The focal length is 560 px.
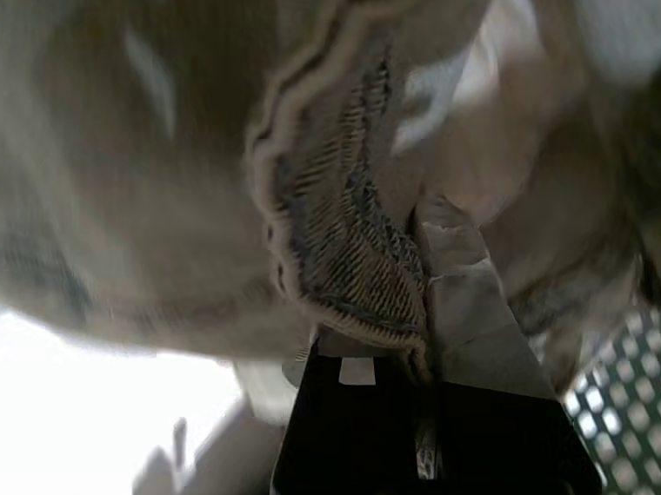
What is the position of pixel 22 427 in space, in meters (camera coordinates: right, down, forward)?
(-0.340, 0.198, 0.628)

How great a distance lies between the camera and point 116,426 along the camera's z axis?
63.0 centimetres

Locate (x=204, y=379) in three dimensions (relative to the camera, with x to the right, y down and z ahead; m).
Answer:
(-0.137, 0.142, 0.613)

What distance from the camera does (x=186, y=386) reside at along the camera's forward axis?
61.5 cm

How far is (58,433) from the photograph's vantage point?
0.631 meters

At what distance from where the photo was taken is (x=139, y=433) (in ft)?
2.080

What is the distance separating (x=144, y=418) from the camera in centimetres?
62.8

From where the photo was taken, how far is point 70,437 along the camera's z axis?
2.077ft

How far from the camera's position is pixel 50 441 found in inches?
24.96

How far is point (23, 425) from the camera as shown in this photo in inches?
24.68

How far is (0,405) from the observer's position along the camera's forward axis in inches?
24.36

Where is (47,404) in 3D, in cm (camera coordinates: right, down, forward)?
(-30.9, 17.0, 62.0)
